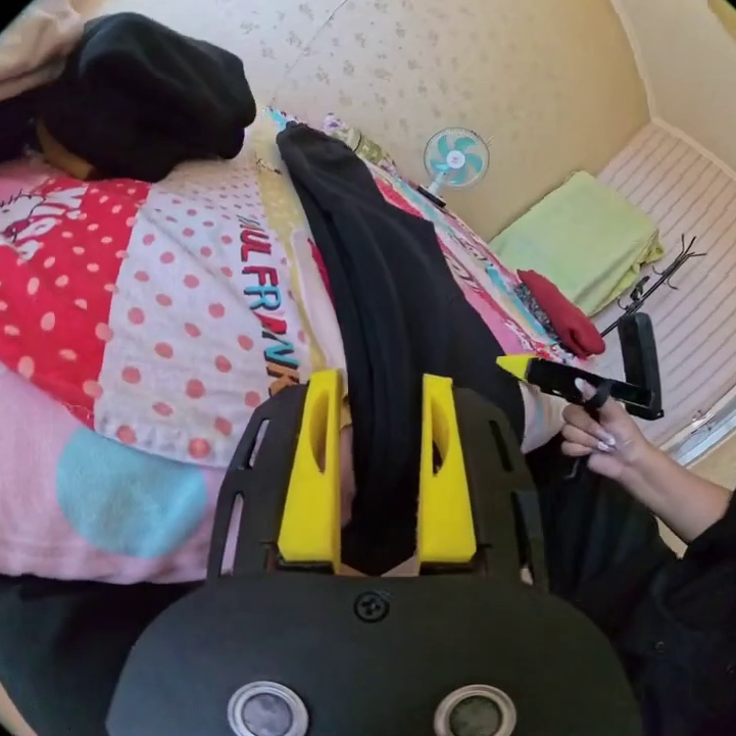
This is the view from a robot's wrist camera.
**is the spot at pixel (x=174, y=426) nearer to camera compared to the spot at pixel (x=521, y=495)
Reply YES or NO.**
NO.

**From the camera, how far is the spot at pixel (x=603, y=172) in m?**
1.64 m.

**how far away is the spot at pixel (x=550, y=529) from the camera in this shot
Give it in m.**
0.34 m.

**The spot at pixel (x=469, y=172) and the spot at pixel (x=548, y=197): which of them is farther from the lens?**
The spot at pixel (x=548, y=197).

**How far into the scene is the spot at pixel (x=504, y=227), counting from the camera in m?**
2.06 m.

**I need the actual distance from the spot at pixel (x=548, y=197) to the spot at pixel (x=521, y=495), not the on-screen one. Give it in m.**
2.66 m.

